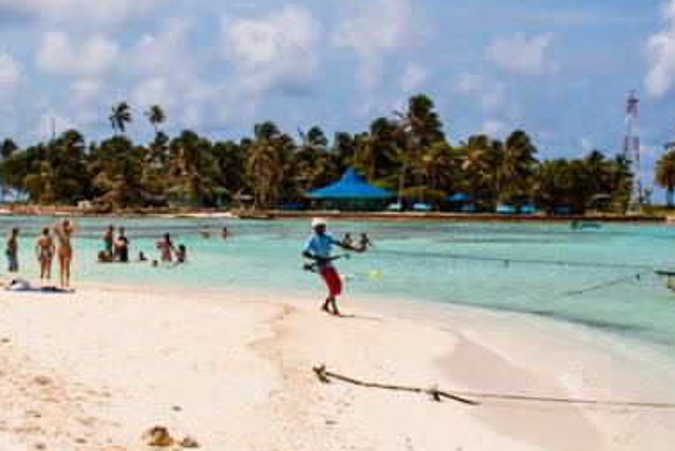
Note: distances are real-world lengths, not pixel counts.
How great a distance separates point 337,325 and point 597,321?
284 inches

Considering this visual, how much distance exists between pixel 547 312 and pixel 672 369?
8645mm

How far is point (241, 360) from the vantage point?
42.7 ft

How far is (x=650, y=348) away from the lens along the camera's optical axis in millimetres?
17763

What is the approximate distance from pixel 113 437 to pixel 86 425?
44 cm

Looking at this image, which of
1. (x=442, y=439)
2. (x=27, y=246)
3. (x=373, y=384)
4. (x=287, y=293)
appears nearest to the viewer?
(x=442, y=439)

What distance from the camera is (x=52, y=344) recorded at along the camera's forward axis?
13239 millimetres

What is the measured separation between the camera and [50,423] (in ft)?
26.3

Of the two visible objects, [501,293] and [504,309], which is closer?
[504,309]

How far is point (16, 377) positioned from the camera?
402 inches

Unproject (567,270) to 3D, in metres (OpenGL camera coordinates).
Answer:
(10.03, -1.97, -39.47)

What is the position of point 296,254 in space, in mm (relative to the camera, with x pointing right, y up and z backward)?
(-2178, -1564, -48681)

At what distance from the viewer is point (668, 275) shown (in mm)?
27300

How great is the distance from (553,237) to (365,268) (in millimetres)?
36891

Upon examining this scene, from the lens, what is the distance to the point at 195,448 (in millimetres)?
7895

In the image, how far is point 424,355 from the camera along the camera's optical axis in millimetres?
15340

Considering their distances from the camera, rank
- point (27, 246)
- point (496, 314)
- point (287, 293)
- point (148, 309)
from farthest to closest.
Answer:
point (27, 246), point (287, 293), point (496, 314), point (148, 309)

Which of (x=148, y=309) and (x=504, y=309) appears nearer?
(x=148, y=309)

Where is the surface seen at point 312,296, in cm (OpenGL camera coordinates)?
(-72, -209, -2644)

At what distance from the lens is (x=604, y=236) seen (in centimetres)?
7740

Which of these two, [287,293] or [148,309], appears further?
[287,293]

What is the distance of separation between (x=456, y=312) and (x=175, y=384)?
1330cm

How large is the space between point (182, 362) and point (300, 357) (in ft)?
7.10
